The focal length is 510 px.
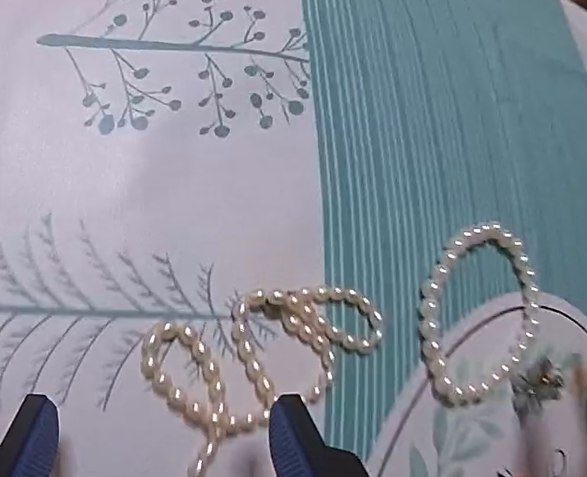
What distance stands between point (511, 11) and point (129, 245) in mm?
283

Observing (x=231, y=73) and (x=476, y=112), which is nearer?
(x=231, y=73)

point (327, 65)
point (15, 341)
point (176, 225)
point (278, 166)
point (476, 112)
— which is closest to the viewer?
point (15, 341)

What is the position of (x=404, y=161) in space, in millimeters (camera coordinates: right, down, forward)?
(47, -32, 207)

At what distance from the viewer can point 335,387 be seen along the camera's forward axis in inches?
6.61

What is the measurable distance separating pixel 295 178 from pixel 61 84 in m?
0.09

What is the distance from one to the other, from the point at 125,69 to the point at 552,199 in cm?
21.7

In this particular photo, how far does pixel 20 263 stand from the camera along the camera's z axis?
13.8 centimetres

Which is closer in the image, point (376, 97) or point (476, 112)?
point (376, 97)

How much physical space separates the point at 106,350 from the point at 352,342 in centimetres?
8.2

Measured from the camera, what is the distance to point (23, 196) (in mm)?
143

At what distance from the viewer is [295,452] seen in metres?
0.10

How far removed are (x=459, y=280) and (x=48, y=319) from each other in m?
0.16

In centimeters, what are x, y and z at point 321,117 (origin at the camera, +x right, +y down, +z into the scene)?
(1.2, -4.7, 19.6)

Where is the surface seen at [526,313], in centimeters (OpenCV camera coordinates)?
(11.0, 3.2, 21.6)

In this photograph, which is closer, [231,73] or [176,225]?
[176,225]

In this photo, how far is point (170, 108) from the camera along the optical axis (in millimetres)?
171

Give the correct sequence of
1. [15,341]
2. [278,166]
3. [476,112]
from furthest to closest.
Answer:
[476,112]
[278,166]
[15,341]

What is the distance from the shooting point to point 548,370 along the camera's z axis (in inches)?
8.42

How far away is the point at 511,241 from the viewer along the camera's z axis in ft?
0.72

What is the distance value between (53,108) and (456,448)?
197 millimetres

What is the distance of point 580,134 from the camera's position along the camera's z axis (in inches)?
11.00

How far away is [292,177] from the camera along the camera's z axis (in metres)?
0.18
